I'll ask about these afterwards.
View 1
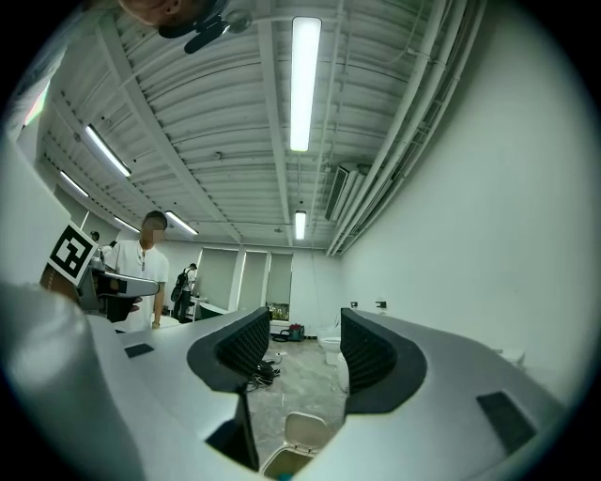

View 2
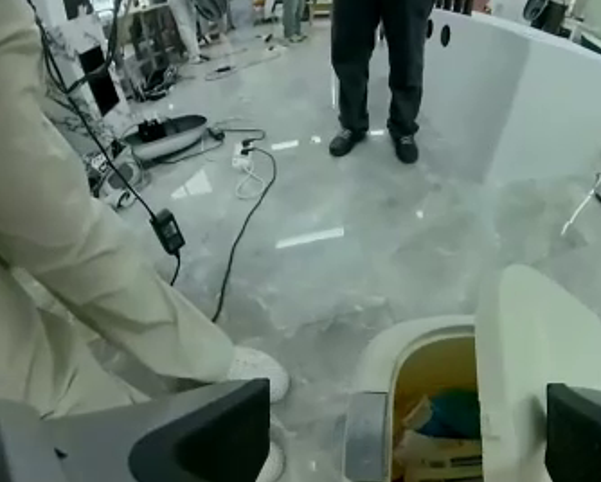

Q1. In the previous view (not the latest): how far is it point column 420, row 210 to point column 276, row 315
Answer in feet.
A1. That's roughly 13.5 ft.

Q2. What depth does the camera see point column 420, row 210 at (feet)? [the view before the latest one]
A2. Its depth is about 4.2 ft.

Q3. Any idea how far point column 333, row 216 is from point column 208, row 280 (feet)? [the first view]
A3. Roughly 14.1 ft in a straight line.

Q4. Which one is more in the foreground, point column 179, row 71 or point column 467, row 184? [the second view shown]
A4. It looks like point column 467, row 184 is nearer.

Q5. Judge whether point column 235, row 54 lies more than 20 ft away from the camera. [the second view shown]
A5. no

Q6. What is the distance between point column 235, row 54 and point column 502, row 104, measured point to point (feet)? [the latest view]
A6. The distance is about 10.5 ft.

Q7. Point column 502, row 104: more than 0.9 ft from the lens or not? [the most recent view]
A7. yes

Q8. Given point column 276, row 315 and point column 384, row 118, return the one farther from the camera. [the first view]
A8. I think point column 276, row 315.

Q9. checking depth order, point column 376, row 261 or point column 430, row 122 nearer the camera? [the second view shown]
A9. Point column 376, row 261 is nearer the lens.

